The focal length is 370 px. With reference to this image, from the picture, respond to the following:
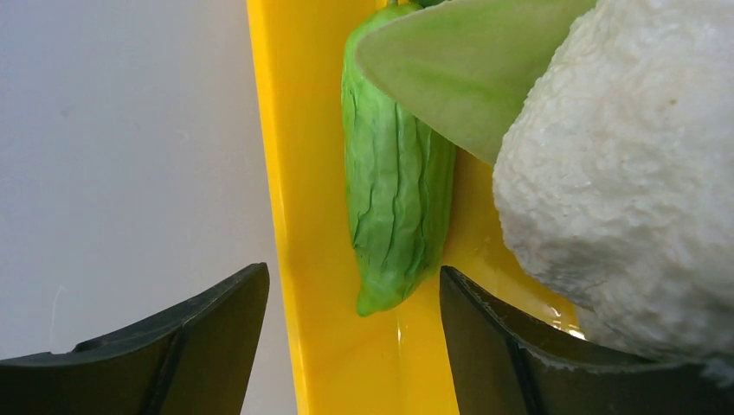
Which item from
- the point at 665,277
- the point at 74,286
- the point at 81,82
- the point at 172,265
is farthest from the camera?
the point at 172,265

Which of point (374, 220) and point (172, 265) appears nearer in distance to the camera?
point (374, 220)

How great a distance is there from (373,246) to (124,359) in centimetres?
9.4

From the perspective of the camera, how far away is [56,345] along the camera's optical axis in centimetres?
15.1

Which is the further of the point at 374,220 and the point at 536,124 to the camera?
the point at 374,220

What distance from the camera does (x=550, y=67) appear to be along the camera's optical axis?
0.087 m

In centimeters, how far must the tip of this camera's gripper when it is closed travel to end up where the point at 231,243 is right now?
7.8

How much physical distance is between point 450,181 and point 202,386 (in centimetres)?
10.6

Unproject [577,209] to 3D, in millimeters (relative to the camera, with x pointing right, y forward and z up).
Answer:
(41, 73, 0)

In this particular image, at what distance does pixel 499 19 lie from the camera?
9.9cm

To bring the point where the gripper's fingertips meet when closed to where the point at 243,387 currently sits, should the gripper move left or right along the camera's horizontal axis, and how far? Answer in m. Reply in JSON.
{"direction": "left", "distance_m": 0.033}

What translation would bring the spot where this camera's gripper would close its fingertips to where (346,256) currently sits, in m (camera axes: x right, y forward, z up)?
(-0.004, 0.013, 0.004)

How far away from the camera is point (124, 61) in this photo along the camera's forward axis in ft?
0.435

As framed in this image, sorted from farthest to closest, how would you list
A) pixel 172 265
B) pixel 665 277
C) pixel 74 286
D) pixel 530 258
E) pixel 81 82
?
1. pixel 172 265
2. pixel 74 286
3. pixel 81 82
4. pixel 530 258
5. pixel 665 277

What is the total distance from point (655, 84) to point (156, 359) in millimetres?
102

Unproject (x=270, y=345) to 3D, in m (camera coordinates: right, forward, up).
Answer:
(-0.062, 0.228, -0.083)

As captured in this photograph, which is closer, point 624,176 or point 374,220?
point 624,176

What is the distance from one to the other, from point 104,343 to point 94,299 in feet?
0.340

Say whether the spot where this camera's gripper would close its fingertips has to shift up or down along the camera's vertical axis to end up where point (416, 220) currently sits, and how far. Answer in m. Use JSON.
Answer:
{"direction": "up", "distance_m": 0.020}

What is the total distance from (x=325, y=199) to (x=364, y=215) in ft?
0.064

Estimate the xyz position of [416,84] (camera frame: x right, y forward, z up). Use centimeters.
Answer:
(1.3, 11.1, 3.7)

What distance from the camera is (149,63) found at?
0.454ft

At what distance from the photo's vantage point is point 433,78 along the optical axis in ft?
0.357

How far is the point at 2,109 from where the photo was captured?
0.116 metres

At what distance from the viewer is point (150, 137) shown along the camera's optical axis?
0.484ft

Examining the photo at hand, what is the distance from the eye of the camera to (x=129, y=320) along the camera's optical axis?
0.168m

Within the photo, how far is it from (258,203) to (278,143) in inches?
2.62
